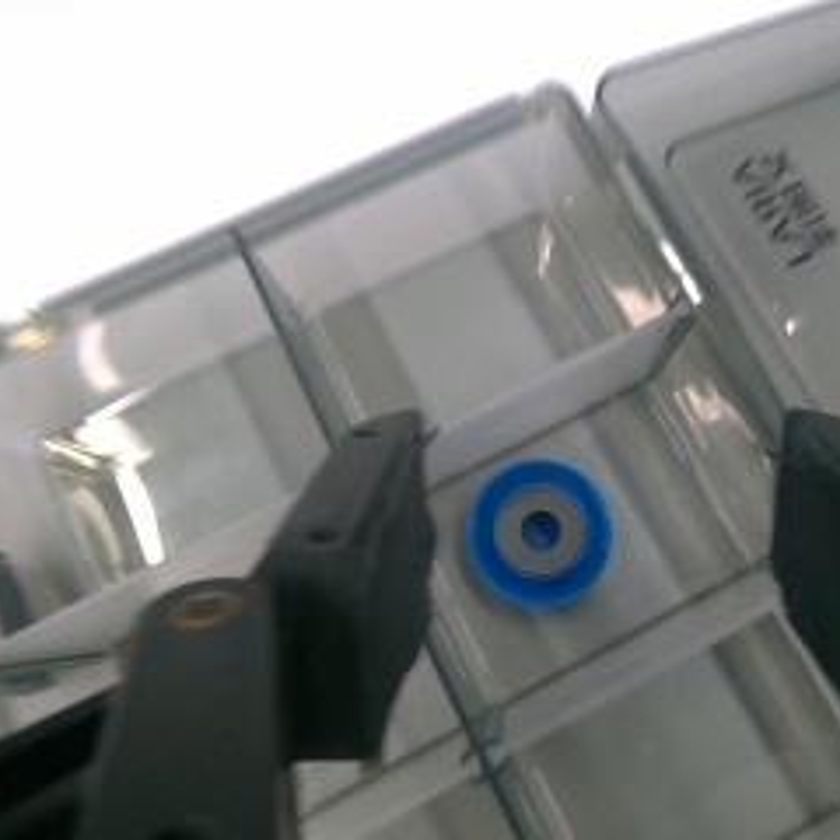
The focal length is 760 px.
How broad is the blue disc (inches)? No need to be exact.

1in

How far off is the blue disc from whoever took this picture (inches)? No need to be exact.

6in

